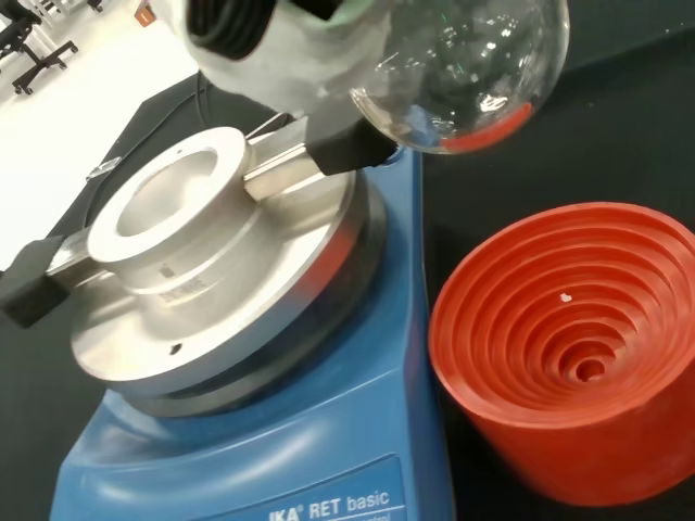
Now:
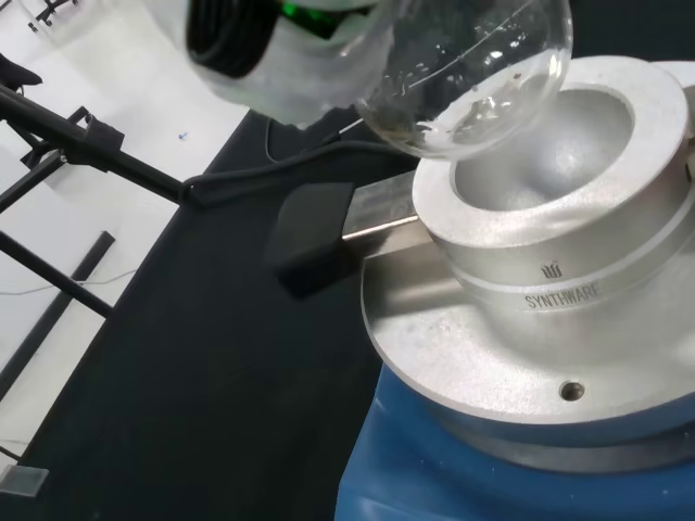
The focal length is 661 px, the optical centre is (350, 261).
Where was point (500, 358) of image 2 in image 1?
[145, 340]
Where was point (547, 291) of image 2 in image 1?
[170, 287]
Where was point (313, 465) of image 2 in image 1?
hidden
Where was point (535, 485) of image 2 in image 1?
[182, 429]
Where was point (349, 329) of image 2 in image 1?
hidden
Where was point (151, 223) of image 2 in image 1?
hidden
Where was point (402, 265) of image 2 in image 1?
[102, 292]
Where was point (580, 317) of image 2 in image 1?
[196, 303]
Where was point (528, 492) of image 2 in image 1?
[176, 435]
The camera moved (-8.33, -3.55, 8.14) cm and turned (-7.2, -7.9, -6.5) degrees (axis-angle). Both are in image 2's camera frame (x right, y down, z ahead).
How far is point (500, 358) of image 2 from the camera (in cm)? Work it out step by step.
In image 1: (145, 340)
Lens distortion: small
Corrected for the turn = (145, 340) rotated by (7.2, 7.9, 6.5) degrees = (239, 238)
Disparity in x = 239 - 500 = -261 px
Pixels from centre = 239 - 350 = -111 px
Depth = (focal length * move right - pixels from centre * move ahead) / disparity = (661 * (-8.33) - (-111) * 8.14) / (-261) = (-5506.13 - (-903.54)) / (-261) = -4602.59 / (-261) = 17.6 cm
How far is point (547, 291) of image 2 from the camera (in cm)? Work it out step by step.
In image 1: (170, 287)
Lens distortion: small
Corrected for the turn = (170, 287) rotated by (7.2, 7.9, 6.5) degrees = (267, 189)
Disparity in x = 267 - 547 = -280 px
Pixels from centre = 267 - 350 = -83 px
Depth = (focal length * move right - pixels from centre * move ahead) / disparity = (661 * (-8.33) - (-83) * 8.14) / (-280) = (-5506.13 - (-675.62)) / (-280) = -4830.51 / (-280) = 17.3 cm
